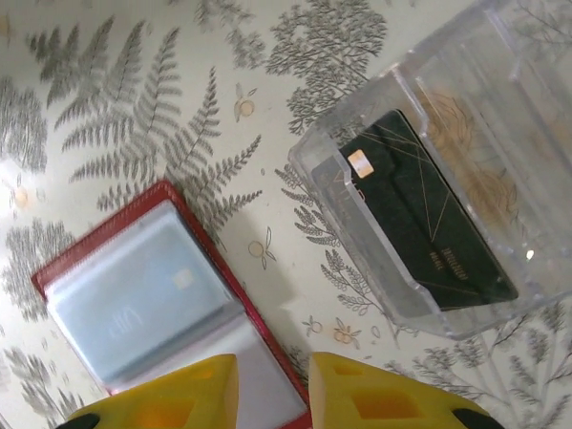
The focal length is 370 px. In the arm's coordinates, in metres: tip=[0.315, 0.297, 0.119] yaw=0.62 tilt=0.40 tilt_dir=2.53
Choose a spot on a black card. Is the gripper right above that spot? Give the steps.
Black card: pixel (429, 225)
Going straight down, the gripper lands at: (299, 284)
Error right in the picture ≈ 0.054 m
Error up in the picture ≈ 0.033 m
Picture right, in the arm's axes = (cos(yaw), sin(yaw)) = (cos(0.62), sin(0.62)) = (0.814, 0.581)
Picture up, in the arm's axes = (-sin(yaw), cos(yaw)) = (-0.581, 0.814)
Move = error right · picture right + error up · picture up = 0.054 · (0.814, 0.581) + 0.033 · (-0.581, 0.814) = (0.025, 0.058) m
New position = tip + move = (0.315, 0.297) + (0.025, 0.058) = (0.340, 0.355) m
Distance to move = √(0.025² + 0.058²) = 0.063 m
Lined up (within 0.02 m)? 0.063 ≥ 0.02, so no
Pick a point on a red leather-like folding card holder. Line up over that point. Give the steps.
Red leather-like folding card holder: pixel (105, 238)
Going straight down, the gripper lands at: (299, 284)
Error right in the picture ≈ -0.105 m
Error up in the picture ≈ 0.025 m
Picture right, in the arm's axes = (cos(yaw), sin(yaw)) = (cos(0.62), sin(0.62)) = (0.814, 0.581)
Picture up, in the arm's axes = (-sin(yaw), cos(yaw)) = (-0.581, 0.814)
Move = error right · picture right + error up · picture up = -0.105 · (0.814, 0.581) + 0.025 · (-0.581, 0.814) = (-0.100, -0.041) m
New position = tip + move = (0.315, 0.297) + (-0.100, -0.041) = (0.215, 0.256) m
Distance to move = √((-0.100)² + (-0.041)²) = 0.108 m
Lined up before the move (within 0.02 m)? 0.108 ≥ 0.02, so no
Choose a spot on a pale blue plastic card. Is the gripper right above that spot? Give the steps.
Pale blue plastic card: pixel (143, 306)
Going straight down, the gripper lands at: (299, 284)
Error right in the picture ≈ -0.083 m
Error up in the picture ≈ -0.011 m
Picture right, in the arm's axes = (cos(yaw), sin(yaw)) = (cos(0.62), sin(0.62)) = (0.814, 0.581)
Picture up, in the arm's axes = (-sin(yaw), cos(yaw)) = (-0.581, 0.814)
Move = error right · picture right + error up · picture up = -0.083 · (0.814, 0.581) + (-0.011) · (-0.581, 0.814) = (-0.061, -0.057) m
New position = tip + move = (0.315, 0.297) + (-0.061, -0.057) = (0.254, 0.240) m
Distance to move = √((-0.061)² + (-0.057)²) = 0.083 m
Lined up (within 0.02 m)? 0.083 ≥ 0.02, so no
